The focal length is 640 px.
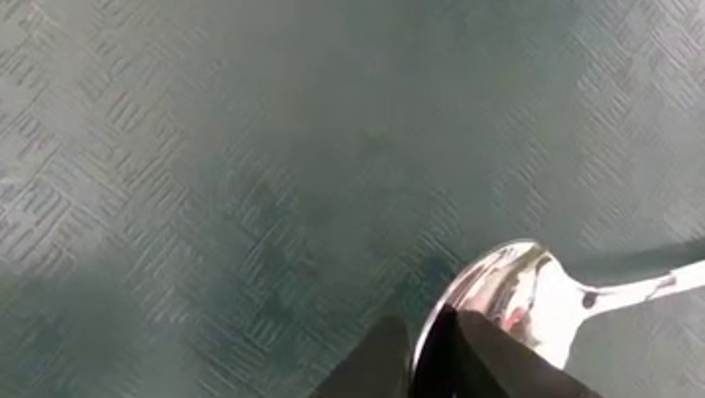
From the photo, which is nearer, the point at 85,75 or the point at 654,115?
the point at 85,75

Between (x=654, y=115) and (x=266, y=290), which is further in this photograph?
(x=654, y=115)

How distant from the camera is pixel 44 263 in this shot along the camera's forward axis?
0.124 m

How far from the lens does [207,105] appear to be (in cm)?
13.1

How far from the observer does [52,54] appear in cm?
12.5

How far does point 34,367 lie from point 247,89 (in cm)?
6.9

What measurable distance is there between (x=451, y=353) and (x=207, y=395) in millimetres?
56

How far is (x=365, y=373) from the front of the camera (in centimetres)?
7.9

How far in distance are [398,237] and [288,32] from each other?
0.162 feet

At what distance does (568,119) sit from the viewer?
0.491 feet

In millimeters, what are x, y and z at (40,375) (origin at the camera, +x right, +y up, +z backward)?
(-60, -34, -123)

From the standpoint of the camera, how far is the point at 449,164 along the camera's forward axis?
0.143 meters

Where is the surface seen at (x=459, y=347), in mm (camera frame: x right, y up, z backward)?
(16, -22, -93)

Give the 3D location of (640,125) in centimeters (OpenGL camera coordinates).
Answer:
(7.0, 1.8, -15.4)

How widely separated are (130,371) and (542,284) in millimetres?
88

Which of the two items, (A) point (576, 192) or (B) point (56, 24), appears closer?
(B) point (56, 24)

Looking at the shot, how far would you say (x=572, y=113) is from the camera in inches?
5.90

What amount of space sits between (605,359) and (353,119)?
0.272ft

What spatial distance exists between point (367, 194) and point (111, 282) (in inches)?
2.17

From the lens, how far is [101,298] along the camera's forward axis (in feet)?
0.414

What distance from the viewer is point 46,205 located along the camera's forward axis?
12.4 centimetres
